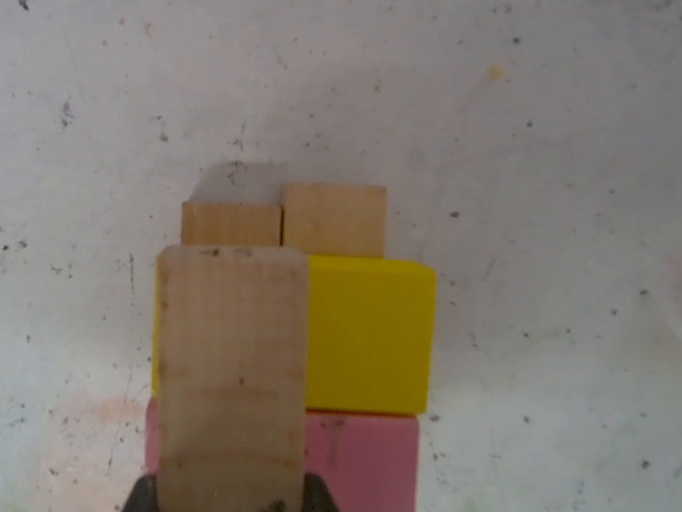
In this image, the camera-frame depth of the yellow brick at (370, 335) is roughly 11.1 centimetres.
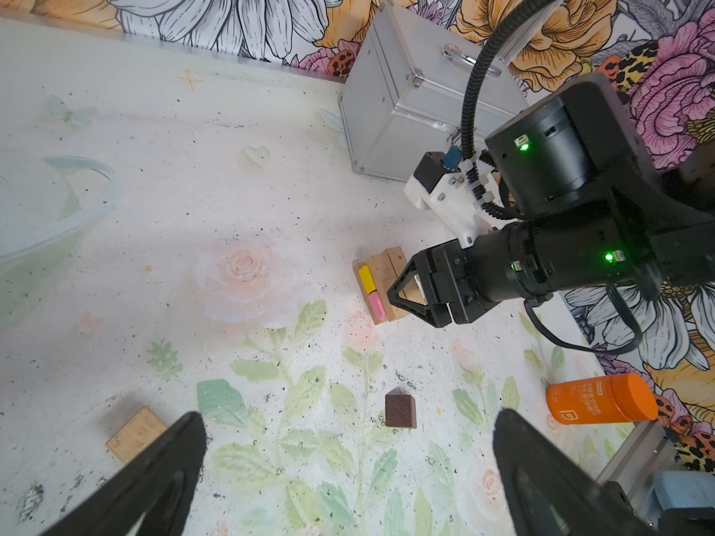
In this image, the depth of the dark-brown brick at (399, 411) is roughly 33.3 centimetres.
